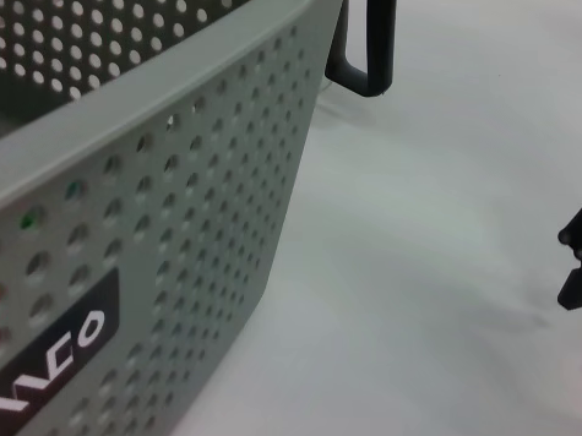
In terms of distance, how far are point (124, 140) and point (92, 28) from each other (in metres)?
0.206

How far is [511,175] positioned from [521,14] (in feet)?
0.874

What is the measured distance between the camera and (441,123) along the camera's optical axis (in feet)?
1.549

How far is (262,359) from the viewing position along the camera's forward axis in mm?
294

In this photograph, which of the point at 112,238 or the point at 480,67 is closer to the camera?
the point at 112,238

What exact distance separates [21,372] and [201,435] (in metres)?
0.133

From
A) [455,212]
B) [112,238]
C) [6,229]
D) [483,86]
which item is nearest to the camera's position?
[6,229]

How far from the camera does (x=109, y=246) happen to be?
150 millimetres

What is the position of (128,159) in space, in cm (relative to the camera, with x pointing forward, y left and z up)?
(14.4, 3.1, 1.1)

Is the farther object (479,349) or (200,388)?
(479,349)

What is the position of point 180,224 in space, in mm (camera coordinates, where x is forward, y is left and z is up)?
(179, 26, -2)

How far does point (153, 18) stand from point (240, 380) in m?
0.149

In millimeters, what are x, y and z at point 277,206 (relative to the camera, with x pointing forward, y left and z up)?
(259, 5, 4)

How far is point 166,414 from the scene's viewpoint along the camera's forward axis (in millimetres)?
229

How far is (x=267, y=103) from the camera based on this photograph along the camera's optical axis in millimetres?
204

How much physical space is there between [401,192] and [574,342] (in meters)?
0.119

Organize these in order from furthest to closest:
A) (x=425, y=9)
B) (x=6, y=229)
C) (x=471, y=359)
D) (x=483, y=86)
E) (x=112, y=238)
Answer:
(x=425, y=9), (x=483, y=86), (x=471, y=359), (x=112, y=238), (x=6, y=229)

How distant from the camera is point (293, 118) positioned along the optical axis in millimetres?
235

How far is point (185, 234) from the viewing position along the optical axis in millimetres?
184

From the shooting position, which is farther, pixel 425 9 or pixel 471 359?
pixel 425 9

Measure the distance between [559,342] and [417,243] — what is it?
0.268 ft

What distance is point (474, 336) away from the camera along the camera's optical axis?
0.327 meters

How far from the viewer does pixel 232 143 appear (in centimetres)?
19.1
